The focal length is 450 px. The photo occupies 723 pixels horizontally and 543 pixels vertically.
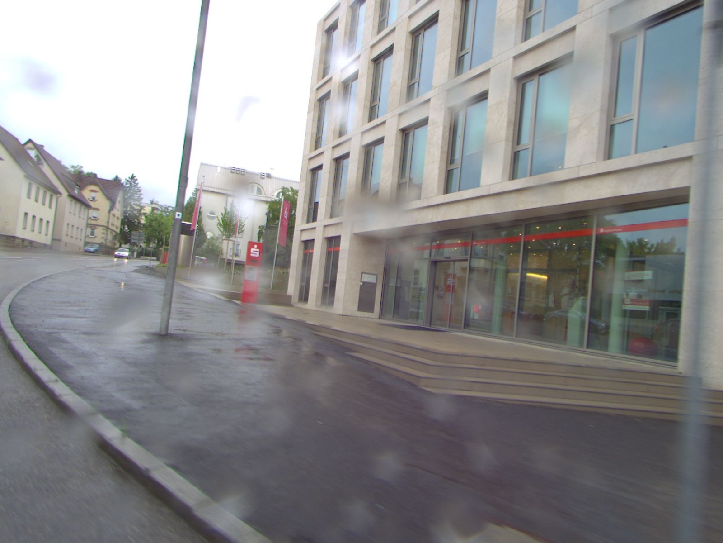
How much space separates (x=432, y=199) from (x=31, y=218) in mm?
49920

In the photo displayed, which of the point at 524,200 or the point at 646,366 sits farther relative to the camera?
the point at 524,200

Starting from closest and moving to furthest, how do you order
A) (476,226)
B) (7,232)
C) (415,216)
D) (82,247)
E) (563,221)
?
1. (563,221)
2. (476,226)
3. (415,216)
4. (7,232)
5. (82,247)

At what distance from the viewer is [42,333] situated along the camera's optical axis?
6702 millimetres

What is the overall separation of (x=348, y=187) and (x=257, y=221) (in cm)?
4901

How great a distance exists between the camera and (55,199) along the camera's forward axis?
54228 millimetres

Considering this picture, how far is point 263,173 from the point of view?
70560 millimetres

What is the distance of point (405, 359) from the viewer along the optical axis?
7.39m

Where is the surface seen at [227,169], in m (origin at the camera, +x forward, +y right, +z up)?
(67.94, -20.14, 14.77)

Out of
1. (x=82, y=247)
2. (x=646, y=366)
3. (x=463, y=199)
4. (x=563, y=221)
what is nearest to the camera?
(x=646, y=366)

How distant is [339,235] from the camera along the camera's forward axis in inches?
816

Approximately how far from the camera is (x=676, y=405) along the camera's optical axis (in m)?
6.98

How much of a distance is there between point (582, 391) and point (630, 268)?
42.6 metres

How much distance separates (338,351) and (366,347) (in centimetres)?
54

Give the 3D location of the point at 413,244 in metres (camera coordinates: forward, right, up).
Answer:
(20.87, 2.44, 1.23)

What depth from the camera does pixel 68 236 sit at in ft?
196

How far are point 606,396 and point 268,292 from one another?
78.7 feet

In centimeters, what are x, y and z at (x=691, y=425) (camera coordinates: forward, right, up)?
(643, 487, -218)

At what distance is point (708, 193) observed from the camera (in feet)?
5.72

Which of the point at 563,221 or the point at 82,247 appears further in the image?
the point at 82,247

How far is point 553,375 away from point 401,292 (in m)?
13.4

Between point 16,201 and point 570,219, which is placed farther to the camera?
point 16,201

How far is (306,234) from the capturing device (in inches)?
937
